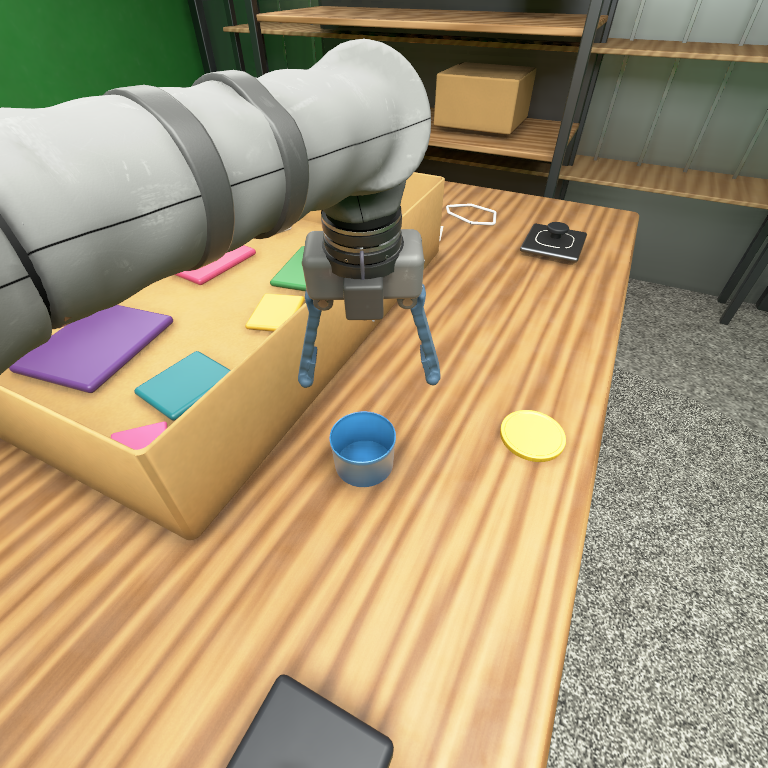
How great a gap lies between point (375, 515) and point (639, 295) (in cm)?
224.8

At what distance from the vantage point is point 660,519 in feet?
4.483

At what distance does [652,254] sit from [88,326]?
249.0 cm

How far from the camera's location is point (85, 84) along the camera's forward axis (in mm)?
2180

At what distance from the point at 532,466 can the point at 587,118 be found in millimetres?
2085

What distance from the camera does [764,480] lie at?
1.468m

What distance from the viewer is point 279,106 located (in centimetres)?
21.0

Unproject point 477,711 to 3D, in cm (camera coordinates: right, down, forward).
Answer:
(9.1, 31.8, 43.0)

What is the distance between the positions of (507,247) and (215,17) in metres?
2.561

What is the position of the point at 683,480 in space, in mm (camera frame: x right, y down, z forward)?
(993, 320, 1469)

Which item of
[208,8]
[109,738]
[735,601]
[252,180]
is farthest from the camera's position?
[208,8]

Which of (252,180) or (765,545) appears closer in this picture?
(252,180)

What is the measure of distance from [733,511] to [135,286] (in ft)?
5.748

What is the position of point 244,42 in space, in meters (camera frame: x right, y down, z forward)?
(-0.798, -1.954, 2.534)

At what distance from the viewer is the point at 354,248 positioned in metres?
0.336

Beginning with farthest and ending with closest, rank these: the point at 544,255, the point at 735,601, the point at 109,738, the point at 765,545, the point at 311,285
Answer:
the point at 765,545 > the point at 735,601 > the point at 544,255 > the point at 109,738 > the point at 311,285

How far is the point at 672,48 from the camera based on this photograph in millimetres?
1612

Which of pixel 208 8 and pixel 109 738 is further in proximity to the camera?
pixel 208 8

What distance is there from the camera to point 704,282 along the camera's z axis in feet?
7.423

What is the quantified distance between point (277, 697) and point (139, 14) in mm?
3147

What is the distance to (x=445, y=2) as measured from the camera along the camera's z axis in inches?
73.04

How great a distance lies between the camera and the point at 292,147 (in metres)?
0.211

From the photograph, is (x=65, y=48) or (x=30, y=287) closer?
(x=30, y=287)
